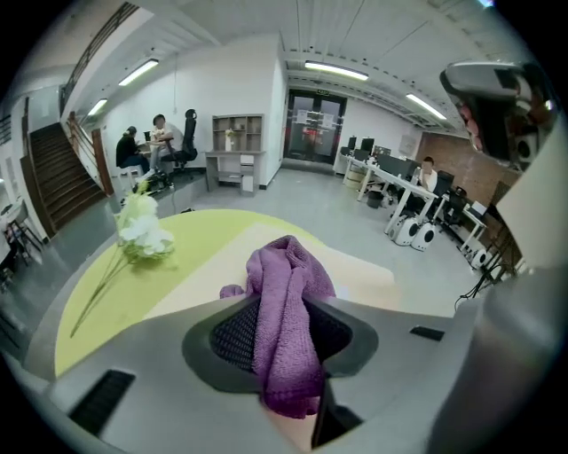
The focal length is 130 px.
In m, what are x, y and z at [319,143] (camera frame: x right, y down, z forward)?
(1.293, -2.824, 3.956)

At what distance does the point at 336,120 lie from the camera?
11.190ft

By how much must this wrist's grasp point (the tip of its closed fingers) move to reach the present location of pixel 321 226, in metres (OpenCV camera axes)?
(0.519, -0.061, 1.553)

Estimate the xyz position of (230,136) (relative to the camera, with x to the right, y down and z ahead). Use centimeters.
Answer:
(-78.4, -141.4, 178.5)

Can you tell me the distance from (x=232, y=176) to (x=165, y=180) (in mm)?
1070

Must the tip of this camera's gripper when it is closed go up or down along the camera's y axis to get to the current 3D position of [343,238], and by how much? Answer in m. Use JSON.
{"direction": "down", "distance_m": 0.078}

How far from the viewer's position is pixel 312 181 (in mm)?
3241

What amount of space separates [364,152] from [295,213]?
6.928 ft

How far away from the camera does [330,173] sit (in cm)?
430.7

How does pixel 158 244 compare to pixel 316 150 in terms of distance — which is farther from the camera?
pixel 316 150

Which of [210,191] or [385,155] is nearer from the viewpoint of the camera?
[385,155]

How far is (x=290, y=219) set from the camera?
1726mm

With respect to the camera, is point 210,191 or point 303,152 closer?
point 210,191

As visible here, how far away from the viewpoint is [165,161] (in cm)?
167.3

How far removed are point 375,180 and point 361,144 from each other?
893 mm

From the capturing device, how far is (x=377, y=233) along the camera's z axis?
5.342ft

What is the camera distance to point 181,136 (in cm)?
157.3

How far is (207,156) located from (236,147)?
0.52 meters

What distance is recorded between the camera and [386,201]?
8.108 feet

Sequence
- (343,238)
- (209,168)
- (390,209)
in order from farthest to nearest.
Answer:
1. (390,209)
2. (209,168)
3. (343,238)

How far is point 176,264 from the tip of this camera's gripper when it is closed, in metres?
0.22

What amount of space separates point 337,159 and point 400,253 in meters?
3.80

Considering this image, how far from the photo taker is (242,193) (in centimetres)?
216.1

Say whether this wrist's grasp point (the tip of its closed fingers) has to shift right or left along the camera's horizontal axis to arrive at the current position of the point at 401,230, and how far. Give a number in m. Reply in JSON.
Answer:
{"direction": "right", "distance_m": 1.505}

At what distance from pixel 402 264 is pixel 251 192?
232.3 centimetres

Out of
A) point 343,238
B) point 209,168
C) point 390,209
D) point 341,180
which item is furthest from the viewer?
point 341,180

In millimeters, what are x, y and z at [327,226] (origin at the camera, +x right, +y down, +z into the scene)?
(615, -8, 1675)
